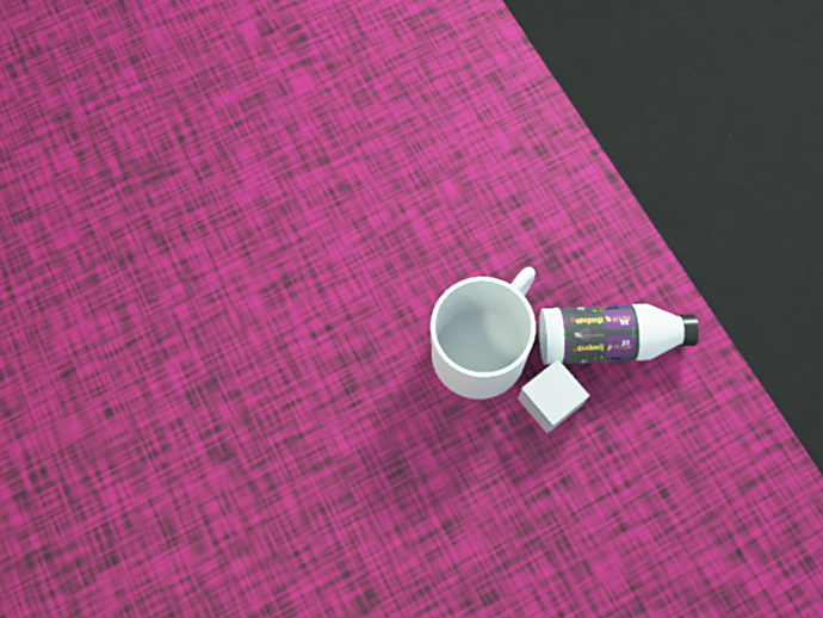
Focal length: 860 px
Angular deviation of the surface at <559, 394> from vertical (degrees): 90
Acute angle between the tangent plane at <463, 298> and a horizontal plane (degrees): 90
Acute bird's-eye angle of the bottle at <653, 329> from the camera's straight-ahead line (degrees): 88
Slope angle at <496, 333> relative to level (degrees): 0
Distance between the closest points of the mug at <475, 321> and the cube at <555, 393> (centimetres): 1.3
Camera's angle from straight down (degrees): 19
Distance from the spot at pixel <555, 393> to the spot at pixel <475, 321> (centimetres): 11.3
